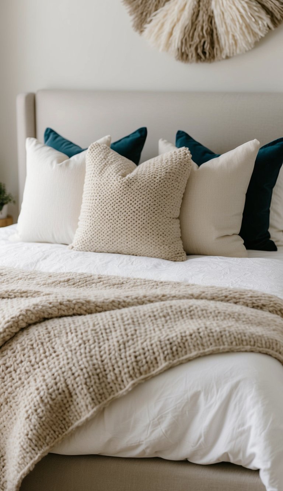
What's the distance from my viewpoint to the spot at <203, 178>? (in feet)
=> Looks like 10.1 feet.
Distance from camera to the spot at <9, 24> minus distance to the cream knit throw pillow at <133, 204>: what is it? (in feet)
=> Roughly 3.7 feet.
Compute the depth of the navy blue pillow at <119, 146> in camera coordinates. (in feet)
=> Roughly 11.3 feet.
Please tell me the depth of the white pillow at <216, 201> as seen from the camera. (in feet)
=> The camera is 10.0 feet from the white pillow at <216, 201>.
How far is the white pillow at <216, 201> away from the navy blue pillow at <119, 146>? (in feet)
=> Somewhere around 2.1 feet.
